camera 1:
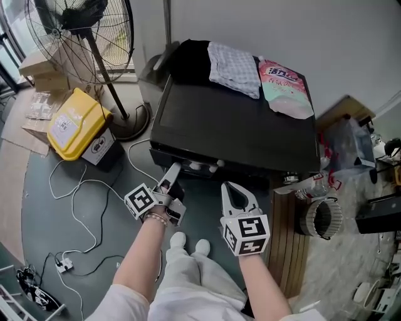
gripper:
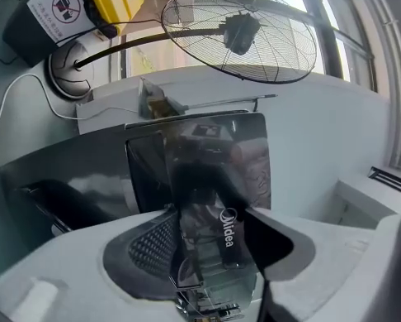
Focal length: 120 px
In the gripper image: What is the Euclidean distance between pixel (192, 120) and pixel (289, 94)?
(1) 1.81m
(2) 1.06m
2

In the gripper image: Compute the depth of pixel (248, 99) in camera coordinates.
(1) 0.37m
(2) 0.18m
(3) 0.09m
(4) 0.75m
4

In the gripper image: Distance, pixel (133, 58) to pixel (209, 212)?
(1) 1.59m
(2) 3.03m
1

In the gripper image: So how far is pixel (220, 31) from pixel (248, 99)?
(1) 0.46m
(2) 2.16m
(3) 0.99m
1

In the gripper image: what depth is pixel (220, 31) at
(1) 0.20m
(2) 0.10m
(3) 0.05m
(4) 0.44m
4

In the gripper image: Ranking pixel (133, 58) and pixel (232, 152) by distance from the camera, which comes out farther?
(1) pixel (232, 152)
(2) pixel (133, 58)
2

